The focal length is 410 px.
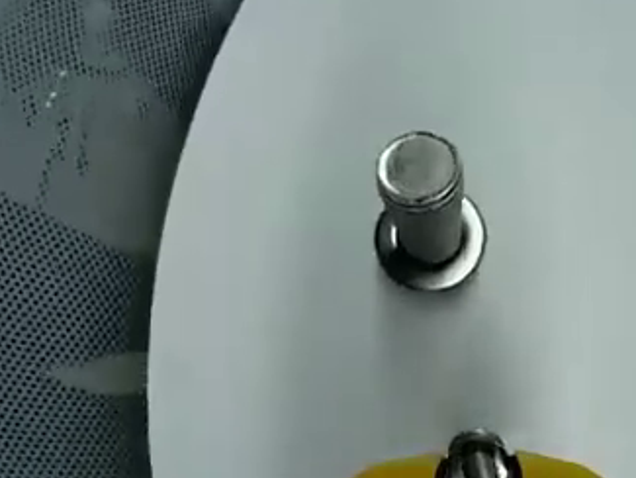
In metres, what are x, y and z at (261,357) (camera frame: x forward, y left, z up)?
(0.156, 0.024, -0.044)

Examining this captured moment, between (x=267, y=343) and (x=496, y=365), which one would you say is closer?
(x=496, y=365)

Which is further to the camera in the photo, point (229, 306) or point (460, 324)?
point (229, 306)

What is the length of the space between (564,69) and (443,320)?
0.432ft

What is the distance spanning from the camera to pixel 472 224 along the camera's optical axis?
0.131m

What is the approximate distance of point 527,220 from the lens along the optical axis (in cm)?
14.3

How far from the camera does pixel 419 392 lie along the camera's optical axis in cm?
13.6

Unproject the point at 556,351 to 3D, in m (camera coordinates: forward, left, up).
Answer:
(0.125, -0.083, -0.040)

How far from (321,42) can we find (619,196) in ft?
0.526

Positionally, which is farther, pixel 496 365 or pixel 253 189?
pixel 253 189

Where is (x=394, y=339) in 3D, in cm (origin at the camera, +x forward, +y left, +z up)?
(14.4, -2.7, -3.6)

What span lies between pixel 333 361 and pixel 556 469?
8.8 cm

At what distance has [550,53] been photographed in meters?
0.163

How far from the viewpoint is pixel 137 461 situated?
6.81 inches

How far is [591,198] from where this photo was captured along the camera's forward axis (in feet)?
0.452

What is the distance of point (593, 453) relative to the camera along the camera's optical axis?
0.110 meters

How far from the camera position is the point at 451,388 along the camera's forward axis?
0.133 m

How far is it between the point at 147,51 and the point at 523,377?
10.46 inches

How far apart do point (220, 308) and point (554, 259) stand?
13.4cm

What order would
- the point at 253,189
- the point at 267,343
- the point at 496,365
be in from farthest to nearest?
the point at 253,189
the point at 267,343
the point at 496,365

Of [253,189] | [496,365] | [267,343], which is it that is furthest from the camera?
[253,189]

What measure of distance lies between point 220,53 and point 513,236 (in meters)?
0.184

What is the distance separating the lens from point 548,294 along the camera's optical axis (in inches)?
5.20
